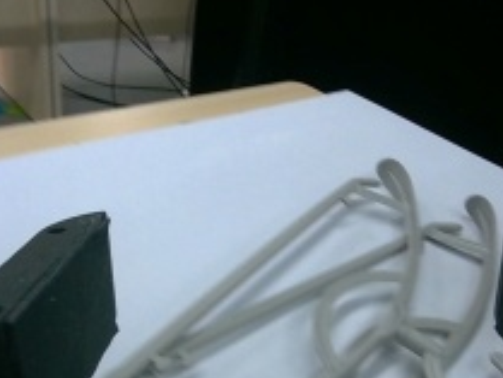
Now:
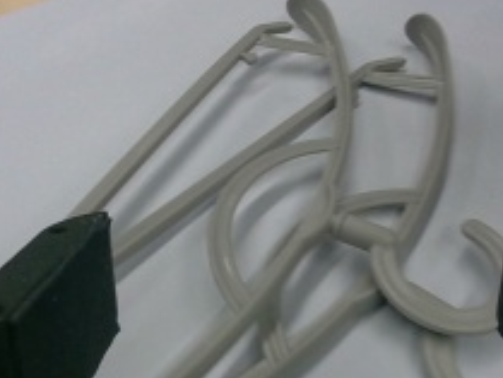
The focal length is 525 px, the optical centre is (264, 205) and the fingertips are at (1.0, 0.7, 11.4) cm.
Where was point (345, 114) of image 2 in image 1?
[414, 256]
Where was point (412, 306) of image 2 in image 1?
out of view
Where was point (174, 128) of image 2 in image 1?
[287, 240]
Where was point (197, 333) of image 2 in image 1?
out of view
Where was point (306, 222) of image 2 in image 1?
[380, 327]
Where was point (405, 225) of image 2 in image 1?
[449, 346]
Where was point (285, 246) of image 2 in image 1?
[364, 339]
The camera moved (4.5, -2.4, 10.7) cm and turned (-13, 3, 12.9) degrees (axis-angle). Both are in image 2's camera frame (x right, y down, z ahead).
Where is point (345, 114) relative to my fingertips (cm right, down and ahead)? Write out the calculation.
In image 1: (414, 256)
Lens distortion: small
With the camera's turn undone = (414, 256) rotated by (13, -3, -12.9) degrees = (380, 106)
Parallax in x = 380 - 345 = 35 px
Pixels from centre = 380 - 264 = 116 px
Depth = (focal length · move right - pixels from centre · move ahead) / parallax = (525 · 4.5 - 116 · 10.7) / 35 = (2362.5 - 1241.2) / 35 = 1121.3 / 35 = 32.0 cm
Right of the camera = (x - centre x) · depth / focal length = (345 - 264) · 32.0 / 525 = 4.9 cm
Down from the camera = (y - centre y) · depth / focal length = (114 - 205) · 32.0 / 525 = -5.5 cm
From the fingertips = (right, down, depth) - fingertips = (4.9, -5.5, 32.0) - (1.0, 0.7, 11.4) = (3.9, -6.2, 20.6) cm
Is that point where the fingertips would close? no
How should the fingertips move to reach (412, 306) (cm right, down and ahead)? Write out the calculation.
In image 1: out of view, so can't triangulate
Estimated depth ≈ 21.4 cm
Right of the camera = (x - centre x) · depth / focal length = (412 - 264) · 21.4 / 525 = 6.0 cm
Down from the camera = (y - centre y) · depth / focal length = (306 - 205) · 21.4 / 525 = 4.1 cm
From the fingertips = (right, down, depth) - fingertips = (6.0, 4.1, 21.4) - (1.0, 0.7, 11.4) = (5.0, 3.4, 10.0) cm
Is that point where the fingertips would close? no
